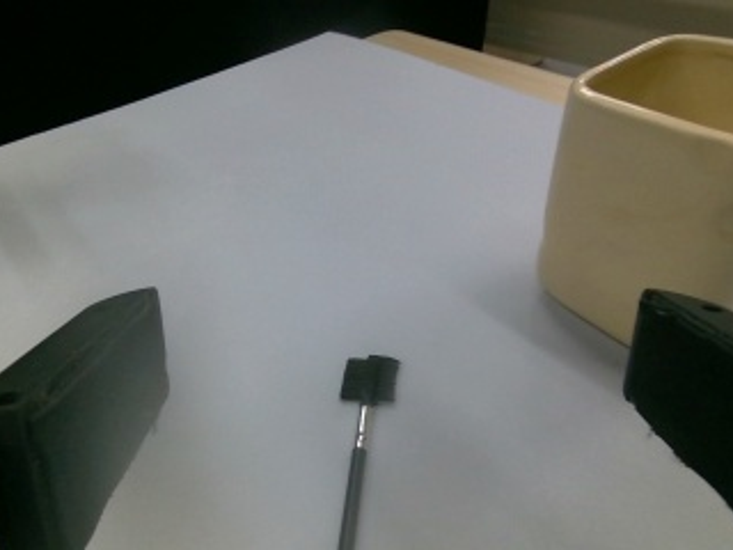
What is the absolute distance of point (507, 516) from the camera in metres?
0.185

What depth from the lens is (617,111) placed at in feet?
0.587

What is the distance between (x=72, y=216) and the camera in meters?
0.361

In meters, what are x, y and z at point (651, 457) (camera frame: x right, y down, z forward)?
(0.112, 0.071, 0.198)

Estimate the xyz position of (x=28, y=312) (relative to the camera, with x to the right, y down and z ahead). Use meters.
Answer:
(-0.202, 0.023, 0.288)

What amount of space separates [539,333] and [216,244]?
0.667 ft

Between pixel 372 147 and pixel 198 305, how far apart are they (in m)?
0.193

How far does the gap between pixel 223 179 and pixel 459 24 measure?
1.123m

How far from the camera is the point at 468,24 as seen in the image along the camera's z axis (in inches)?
51.15

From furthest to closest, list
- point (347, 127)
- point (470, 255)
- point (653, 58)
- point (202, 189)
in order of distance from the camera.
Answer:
point (347, 127) > point (202, 189) > point (470, 255) > point (653, 58)

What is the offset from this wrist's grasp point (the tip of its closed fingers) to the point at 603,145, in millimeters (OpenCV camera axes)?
(84, -55, 76)

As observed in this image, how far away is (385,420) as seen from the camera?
0.219 meters

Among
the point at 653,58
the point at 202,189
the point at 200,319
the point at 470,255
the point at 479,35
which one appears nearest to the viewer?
the point at 653,58

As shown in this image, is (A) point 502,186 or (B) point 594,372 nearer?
(B) point 594,372

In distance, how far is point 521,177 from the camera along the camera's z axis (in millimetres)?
348

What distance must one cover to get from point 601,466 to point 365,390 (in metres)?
0.100

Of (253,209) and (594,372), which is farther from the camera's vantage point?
(253,209)

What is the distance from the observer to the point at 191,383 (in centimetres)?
24.1

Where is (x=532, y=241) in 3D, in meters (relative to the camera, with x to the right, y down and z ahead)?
(0.098, -0.020, 0.297)

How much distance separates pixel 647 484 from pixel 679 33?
1.427 m

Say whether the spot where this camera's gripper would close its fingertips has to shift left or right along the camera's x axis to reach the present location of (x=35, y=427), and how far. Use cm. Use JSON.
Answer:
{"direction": "left", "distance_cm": 4.3}

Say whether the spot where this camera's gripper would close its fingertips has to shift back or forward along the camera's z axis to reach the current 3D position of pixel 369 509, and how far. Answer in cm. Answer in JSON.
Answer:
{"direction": "forward", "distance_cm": 7.8}

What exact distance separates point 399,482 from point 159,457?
0.105 m

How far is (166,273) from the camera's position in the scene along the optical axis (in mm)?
303

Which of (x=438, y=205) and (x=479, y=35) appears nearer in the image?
(x=438, y=205)

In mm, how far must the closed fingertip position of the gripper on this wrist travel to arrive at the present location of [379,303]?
158

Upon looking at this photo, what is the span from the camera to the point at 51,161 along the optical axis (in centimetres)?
43.0
